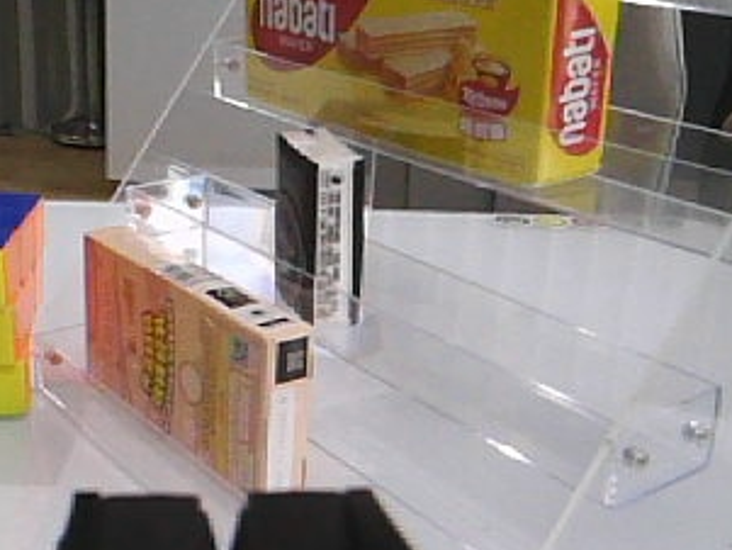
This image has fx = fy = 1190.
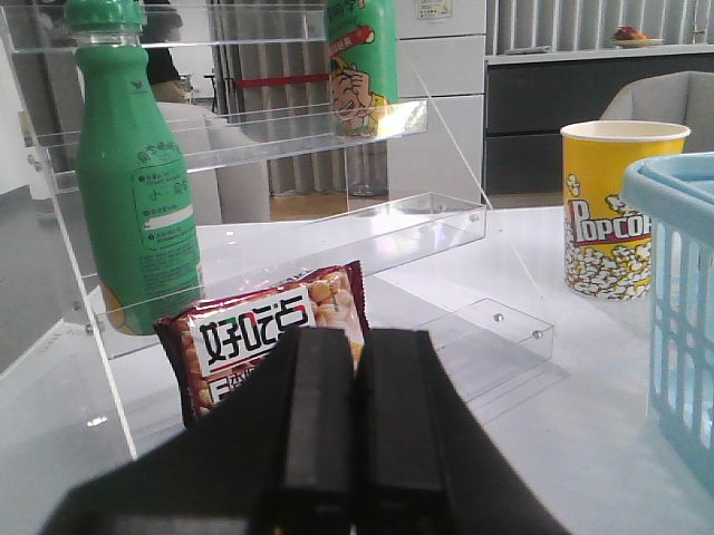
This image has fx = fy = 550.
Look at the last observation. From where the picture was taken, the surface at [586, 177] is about 55.7 cm away.
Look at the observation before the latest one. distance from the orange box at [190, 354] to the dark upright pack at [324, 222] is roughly 8.3 cm
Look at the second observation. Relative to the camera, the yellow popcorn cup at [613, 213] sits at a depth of 55.2 cm.
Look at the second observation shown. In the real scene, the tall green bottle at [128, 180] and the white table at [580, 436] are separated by 35.1 cm, point to point.
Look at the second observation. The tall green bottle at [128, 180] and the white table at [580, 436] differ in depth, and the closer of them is the tall green bottle.
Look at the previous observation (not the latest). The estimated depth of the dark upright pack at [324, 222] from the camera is 49.4 cm.
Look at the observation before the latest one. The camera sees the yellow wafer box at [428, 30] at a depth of 49.8 cm.
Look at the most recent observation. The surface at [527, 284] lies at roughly 64.2 cm from the camera.
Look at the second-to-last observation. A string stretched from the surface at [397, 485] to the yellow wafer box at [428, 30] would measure 19.9 cm.
